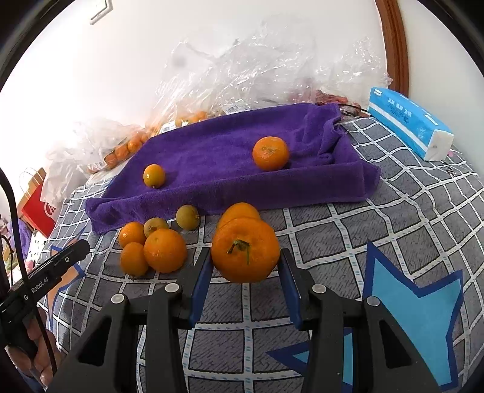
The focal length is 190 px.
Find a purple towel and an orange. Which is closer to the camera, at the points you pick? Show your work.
Purple towel: pixel (205, 158), depth ≈ 27.4 cm
Orange: pixel (271, 150), depth ≈ 19.3 cm
Comparison: 19.3 < 27.4
Answer: orange
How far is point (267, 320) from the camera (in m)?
0.11
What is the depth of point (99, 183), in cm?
33.9
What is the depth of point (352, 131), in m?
0.25
